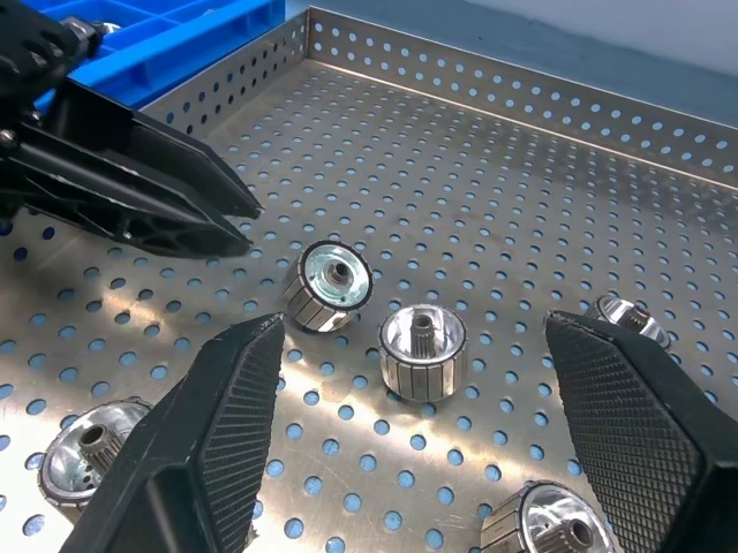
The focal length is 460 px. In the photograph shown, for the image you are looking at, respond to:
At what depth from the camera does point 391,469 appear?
180 millimetres

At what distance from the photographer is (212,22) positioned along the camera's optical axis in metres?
0.305

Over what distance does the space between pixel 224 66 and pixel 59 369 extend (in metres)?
0.225

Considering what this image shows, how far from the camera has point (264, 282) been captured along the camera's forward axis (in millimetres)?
239

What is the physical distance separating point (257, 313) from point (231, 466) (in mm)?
158

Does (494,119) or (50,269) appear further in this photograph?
(494,119)

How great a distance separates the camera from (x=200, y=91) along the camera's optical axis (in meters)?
0.298

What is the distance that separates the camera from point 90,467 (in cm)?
14.4

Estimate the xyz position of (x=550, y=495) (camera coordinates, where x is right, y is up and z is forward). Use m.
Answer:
(0.063, -0.074, 0.151)

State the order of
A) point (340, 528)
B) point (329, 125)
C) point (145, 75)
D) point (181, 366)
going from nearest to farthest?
point (340, 528) < point (181, 366) < point (145, 75) < point (329, 125)

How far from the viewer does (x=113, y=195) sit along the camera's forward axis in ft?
0.465

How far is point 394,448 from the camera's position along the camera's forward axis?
7.32 inches

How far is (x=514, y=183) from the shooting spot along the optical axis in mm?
341

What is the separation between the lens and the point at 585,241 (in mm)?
304

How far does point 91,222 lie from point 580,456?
16.1cm

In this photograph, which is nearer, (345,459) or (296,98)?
(345,459)

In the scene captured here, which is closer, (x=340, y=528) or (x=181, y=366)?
(x=340, y=528)

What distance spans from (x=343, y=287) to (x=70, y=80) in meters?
0.130

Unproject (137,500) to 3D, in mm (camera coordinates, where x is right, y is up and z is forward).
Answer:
(-28, -28, 55)

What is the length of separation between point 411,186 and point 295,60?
19.1 centimetres

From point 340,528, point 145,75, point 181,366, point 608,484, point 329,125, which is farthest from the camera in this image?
point 329,125

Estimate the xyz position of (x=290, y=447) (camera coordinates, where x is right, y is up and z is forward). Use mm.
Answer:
(-29, -68, 180)

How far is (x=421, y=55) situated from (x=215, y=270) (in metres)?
0.281
